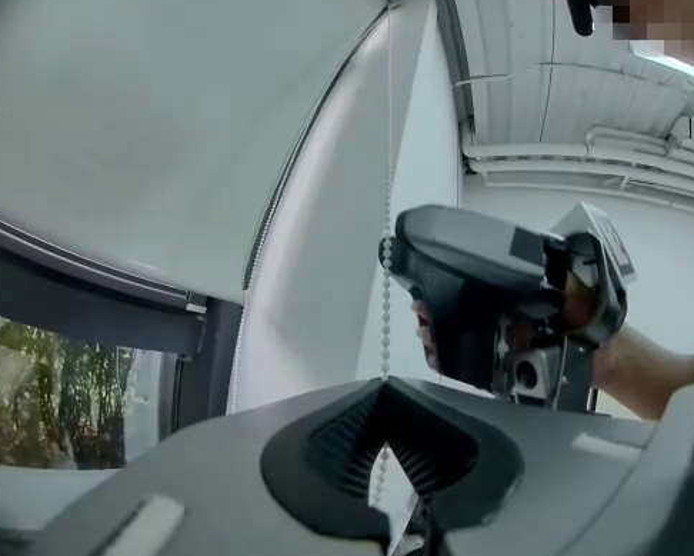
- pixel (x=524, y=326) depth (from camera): 10.7 centimeters
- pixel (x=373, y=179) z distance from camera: 27.8 centimeters
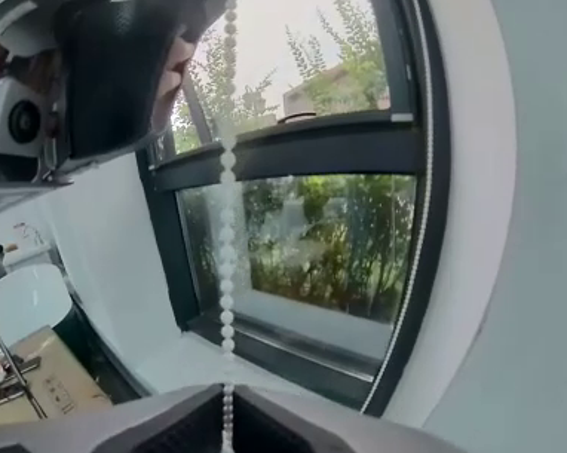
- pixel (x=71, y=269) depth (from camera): 95.5 centimeters
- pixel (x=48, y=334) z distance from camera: 52.0 centimeters
